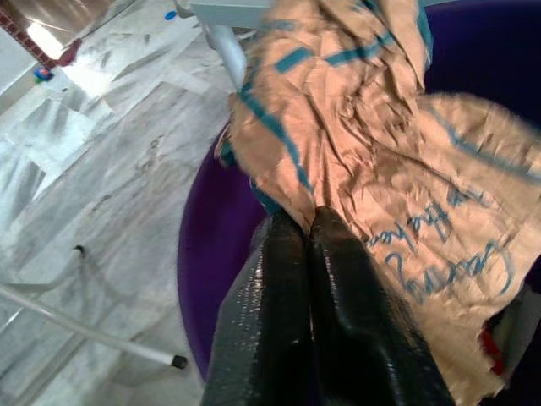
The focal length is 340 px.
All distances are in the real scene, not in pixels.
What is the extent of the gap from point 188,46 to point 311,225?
5.434 feet

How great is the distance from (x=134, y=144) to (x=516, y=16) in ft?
4.25

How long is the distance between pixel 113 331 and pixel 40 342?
0.880ft

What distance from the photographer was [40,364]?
94.9 centimetres

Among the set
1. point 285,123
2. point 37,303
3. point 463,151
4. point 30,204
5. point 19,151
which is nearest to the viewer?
point 285,123

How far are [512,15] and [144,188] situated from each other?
1108 mm

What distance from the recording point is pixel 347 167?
0.386 feet

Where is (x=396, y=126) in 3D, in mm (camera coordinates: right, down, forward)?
(50, -29, 135)

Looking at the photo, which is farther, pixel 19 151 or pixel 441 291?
pixel 19 151

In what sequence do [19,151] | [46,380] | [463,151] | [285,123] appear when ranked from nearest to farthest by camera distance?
1. [285,123]
2. [463,151]
3. [46,380]
4. [19,151]

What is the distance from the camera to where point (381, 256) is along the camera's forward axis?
0.11 metres

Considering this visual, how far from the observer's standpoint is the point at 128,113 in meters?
1.44

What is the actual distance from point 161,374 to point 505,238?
2.817 ft

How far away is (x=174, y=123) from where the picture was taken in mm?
1278

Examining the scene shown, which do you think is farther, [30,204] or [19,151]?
[19,151]

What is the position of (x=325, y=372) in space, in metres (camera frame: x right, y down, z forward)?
(0.010, 0.032, 0.064)

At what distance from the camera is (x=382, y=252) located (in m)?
0.11

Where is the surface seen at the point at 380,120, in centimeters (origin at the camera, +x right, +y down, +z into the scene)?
(4.3, -3.1, 13.3)

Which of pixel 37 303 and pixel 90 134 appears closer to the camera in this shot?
pixel 37 303

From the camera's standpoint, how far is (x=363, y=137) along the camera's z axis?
0.13 meters

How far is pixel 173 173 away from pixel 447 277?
1.09m

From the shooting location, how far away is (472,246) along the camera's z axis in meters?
0.12

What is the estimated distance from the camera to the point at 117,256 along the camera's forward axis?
1.03 meters
